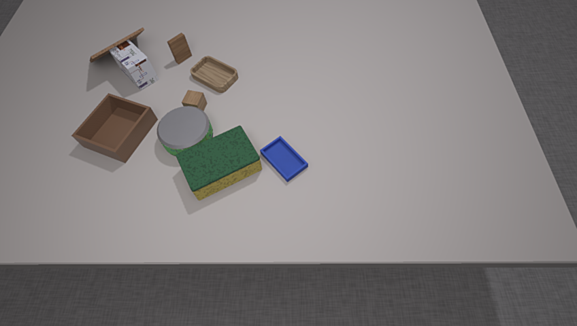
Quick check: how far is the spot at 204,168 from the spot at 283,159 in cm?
12
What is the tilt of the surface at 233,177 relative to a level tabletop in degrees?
90
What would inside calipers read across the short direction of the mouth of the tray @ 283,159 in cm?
4
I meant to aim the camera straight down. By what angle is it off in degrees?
30
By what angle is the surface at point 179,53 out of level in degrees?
90
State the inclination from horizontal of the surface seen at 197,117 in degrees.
0
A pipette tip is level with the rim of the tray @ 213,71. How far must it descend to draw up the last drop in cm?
1
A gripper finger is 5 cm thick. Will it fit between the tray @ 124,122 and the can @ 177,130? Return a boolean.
False
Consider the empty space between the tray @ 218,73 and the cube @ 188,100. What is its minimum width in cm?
3
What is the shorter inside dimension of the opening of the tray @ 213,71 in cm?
5
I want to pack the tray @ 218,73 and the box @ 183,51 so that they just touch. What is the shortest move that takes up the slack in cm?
4
